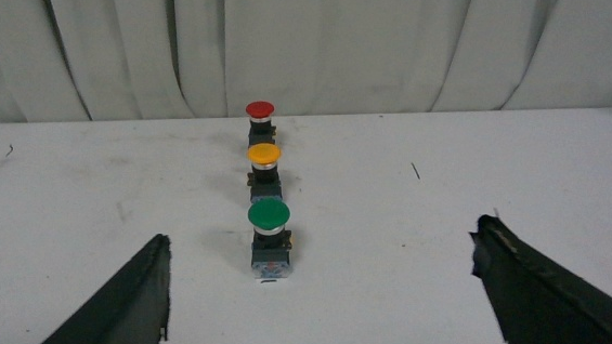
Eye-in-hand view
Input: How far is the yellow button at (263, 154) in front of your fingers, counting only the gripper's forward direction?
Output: 13.2 inches
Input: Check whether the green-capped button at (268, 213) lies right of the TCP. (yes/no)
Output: no
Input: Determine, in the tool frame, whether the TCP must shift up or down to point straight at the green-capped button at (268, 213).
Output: down
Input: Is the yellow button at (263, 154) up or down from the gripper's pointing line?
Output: down
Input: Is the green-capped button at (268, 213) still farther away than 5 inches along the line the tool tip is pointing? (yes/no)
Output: yes
